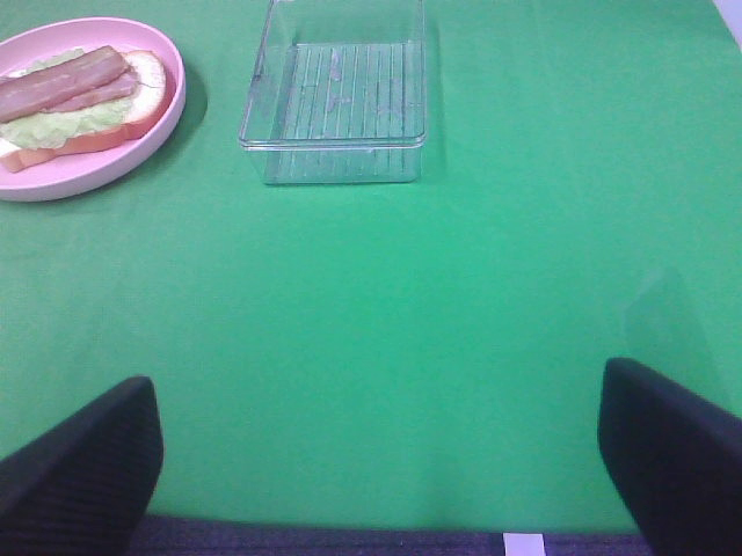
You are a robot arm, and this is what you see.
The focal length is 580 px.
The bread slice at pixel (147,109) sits 42cm from the gripper's fingertips.
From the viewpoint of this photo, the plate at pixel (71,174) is 46cm away.
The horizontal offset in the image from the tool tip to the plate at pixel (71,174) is 23cm left.
